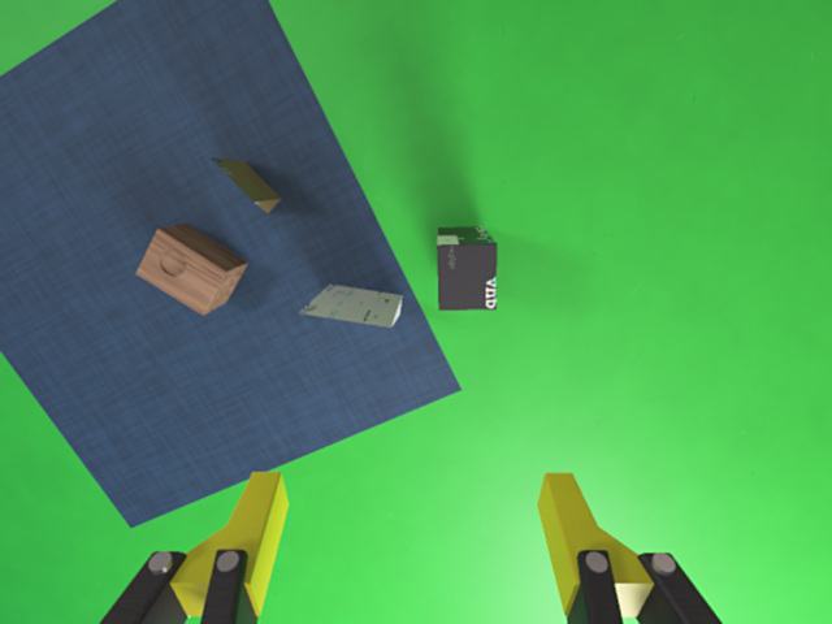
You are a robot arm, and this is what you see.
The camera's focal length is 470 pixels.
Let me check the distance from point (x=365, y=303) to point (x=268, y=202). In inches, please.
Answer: 4.6 inches
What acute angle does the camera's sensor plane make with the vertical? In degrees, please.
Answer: 74°
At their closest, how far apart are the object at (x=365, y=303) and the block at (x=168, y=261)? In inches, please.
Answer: 3.1 inches
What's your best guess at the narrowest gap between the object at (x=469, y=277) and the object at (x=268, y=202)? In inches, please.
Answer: 5.6 inches
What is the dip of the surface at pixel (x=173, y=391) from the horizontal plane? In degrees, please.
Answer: 0°
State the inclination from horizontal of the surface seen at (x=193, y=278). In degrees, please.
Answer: 0°
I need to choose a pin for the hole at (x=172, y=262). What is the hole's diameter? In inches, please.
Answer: 0.9 inches
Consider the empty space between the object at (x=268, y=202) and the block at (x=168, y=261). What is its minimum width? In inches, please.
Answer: 2.0 inches
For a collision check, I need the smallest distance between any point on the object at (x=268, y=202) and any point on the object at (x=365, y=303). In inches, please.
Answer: 3.3 inches
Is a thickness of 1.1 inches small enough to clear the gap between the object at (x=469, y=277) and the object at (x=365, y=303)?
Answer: yes
